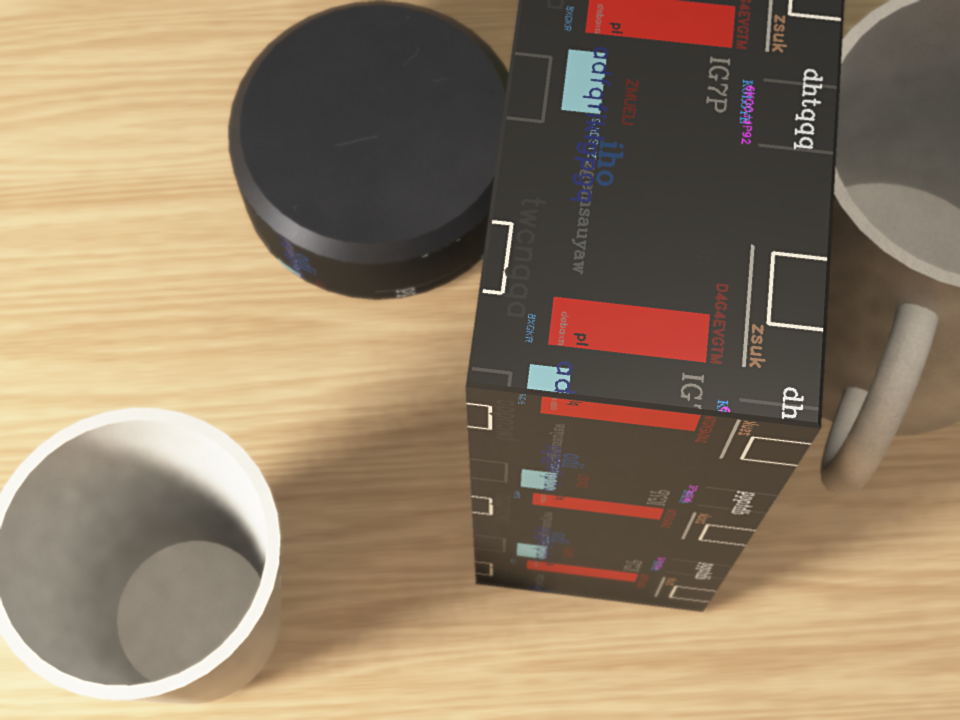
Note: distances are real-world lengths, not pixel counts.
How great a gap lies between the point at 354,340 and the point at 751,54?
0.192 metres

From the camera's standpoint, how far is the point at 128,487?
1.316ft

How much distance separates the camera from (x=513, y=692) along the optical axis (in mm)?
429

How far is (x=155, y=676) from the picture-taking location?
0.427 meters

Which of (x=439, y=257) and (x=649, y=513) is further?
(x=439, y=257)

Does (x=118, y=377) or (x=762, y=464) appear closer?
(x=762, y=464)

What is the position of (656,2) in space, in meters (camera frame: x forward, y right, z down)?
(0.308, 0.034, -0.070)

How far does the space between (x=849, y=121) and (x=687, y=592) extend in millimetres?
135

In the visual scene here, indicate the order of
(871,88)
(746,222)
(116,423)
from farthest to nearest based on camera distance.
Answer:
(871,88), (116,423), (746,222)

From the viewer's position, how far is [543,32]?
1.002ft

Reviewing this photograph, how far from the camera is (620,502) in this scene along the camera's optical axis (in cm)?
34.0

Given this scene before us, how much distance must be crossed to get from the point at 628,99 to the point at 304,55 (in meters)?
0.180

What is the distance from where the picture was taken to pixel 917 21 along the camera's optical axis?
38.9cm

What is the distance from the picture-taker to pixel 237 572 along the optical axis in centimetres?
43.7

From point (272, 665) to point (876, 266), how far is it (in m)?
0.194

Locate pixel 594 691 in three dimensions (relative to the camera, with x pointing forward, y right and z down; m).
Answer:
(0.429, 0.031, 0.090)

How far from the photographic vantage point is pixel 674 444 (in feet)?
0.976
